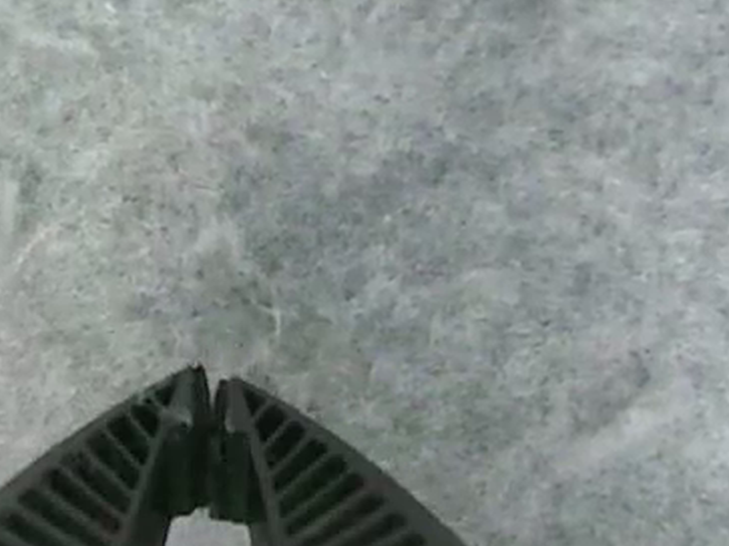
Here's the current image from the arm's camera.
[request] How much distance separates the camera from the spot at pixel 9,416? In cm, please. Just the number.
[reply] 16.0
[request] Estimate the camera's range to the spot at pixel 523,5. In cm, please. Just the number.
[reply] 16.3
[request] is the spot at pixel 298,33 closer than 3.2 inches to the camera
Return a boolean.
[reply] false
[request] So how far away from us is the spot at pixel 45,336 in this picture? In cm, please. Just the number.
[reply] 16.2
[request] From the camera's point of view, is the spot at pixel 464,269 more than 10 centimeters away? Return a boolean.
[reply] true
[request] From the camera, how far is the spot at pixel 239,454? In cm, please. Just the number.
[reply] 11.7
